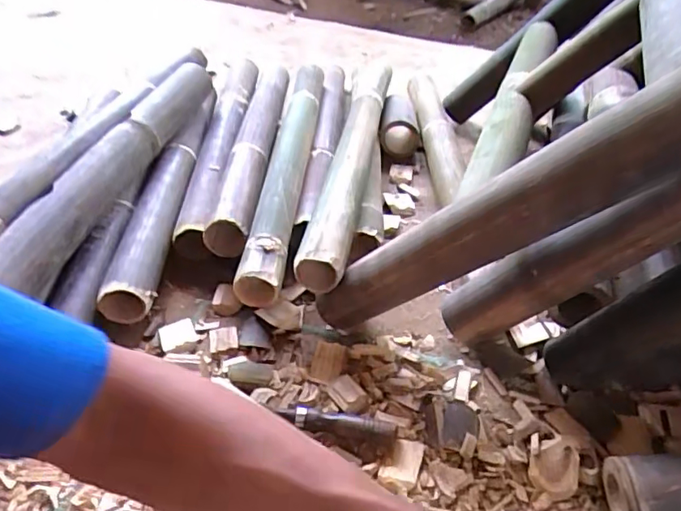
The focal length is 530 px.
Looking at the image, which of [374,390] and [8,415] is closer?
[8,415]

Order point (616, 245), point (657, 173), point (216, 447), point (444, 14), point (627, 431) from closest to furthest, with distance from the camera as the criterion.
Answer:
point (216, 447), point (657, 173), point (616, 245), point (627, 431), point (444, 14)

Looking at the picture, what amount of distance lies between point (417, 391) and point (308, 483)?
317 mm

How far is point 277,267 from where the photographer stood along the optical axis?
0.619 meters

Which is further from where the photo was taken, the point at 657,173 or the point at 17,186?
the point at 17,186

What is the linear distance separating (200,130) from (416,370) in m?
0.590

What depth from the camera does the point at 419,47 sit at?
1434 mm

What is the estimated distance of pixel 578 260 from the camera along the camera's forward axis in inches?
20.65

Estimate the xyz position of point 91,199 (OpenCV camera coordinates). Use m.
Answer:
(-0.323, -0.072, 0.687)

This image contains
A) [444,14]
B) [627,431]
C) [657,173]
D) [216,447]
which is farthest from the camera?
[444,14]

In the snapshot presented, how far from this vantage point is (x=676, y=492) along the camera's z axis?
0.452 meters

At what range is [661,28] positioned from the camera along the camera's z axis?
0.476 m

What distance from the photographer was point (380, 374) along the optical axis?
0.629 m

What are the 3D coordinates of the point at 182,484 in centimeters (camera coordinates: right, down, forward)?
(-9.1, 13.2, 30.6)

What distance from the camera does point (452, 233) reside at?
0.510 metres

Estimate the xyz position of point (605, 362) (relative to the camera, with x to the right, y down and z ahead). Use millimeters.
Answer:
(270, 109, 542)

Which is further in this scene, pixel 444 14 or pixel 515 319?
pixel 444 14

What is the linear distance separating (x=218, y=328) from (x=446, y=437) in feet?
1.015

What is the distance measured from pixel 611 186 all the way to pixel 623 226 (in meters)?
0.081

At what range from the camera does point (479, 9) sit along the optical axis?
1.879 meters

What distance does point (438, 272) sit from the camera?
0.554m

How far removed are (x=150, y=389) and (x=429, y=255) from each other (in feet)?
1.045

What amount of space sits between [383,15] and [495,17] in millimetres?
427
